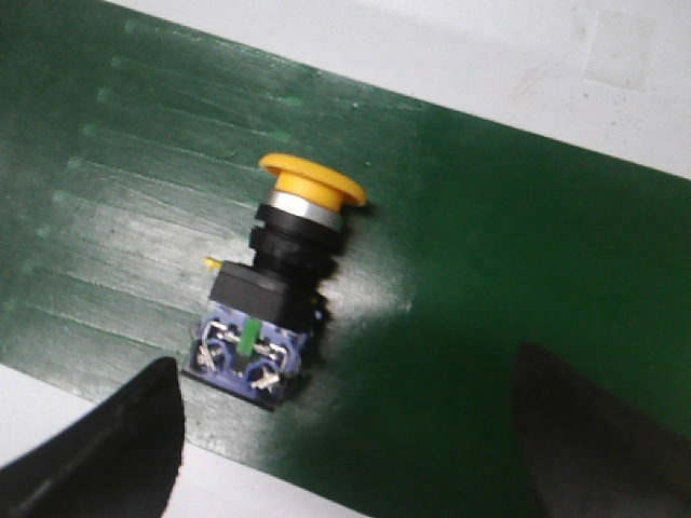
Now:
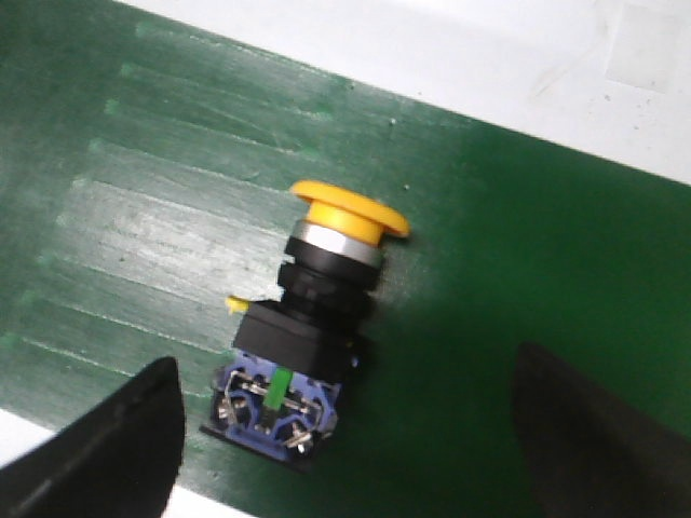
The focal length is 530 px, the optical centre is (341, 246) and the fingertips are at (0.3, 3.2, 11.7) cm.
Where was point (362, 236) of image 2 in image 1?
[324, 202]
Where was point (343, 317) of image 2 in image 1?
[307, 274]
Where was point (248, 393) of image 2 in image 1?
[223, 341]
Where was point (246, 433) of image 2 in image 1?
[222, 376]
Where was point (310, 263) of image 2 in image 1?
[277, 226]
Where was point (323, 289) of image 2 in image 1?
[288, 248]
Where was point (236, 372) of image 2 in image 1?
[213, 323]
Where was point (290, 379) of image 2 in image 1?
[260, 328]
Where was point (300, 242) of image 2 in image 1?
[269, 207]
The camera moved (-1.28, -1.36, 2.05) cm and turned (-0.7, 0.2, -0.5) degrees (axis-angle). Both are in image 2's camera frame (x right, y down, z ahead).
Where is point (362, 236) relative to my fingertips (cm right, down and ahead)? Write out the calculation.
In image 1: (324, 202)
Lens distortion: small
Corrected for the turn = (324, 202) rotated by (0.7, -0.2, 0.5) degrees = (323, 195)
Shift in y = 195 − 236 = -41 px
Pixels from centre = 195 − 246 = -51 px
Depth = (focal length × move down − pixels from centre × move ahead) / shift = (530 × (-1.36) − (-51) × 2.05) / (-41) = (-720.8 − (-104.55)) / (-41) = -616.25 / (-41) = 15.0 cm
Right of the camera = (x − centre x) × depth / focal length = (362 − 341) × 15.0 / 530 = 0.6 cm
Down from the camera = (y − centre y) × depth / focal length = (236 − 246) × 15.0 / 530 = -0.3 cm
Offset = (right, down, depth) − fingertips = (0.6, -0.3, 15.0) − (0.3, 3.2, 11.7) = (0.3, -3.5, 3.3) cm
Between the fingers? no
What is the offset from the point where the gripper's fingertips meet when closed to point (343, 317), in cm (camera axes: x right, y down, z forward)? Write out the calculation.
In image 1: (307, 274)
Lens distortion: small
Corrected for the turn = (307, 274) rotated by (0.7, -0.2, 0.5) degrees = (305, 267)
Shift in y = 267 − 317 = -50 px
Pixels from centre = 267 − 246 = 21 px
Depth = (focal length × move down − pixels from centre × move ahead) / shift = (530 × (-1.36) − 21 × 2.05) / (-50) = (-720.8 − 43.05) / (-50) = -763.85 / (-50) = 15.3 cm
Right of the camera = (x − centre x) × depth / focal length = (343 − 341) × 15.3 / 530 = 0.1 cm
Down from the camera = (y − centre y) × depth / focal length = (317 − 246) × 15.3 / 530 = 2.0 cm
Offset = (right, down, depth) − fingertips = (0.1, 2.0, 15.3) − (0.3, 3.2, 11.7) = (-0.2, -1.2, 3.6) cm
Between the fingers? no
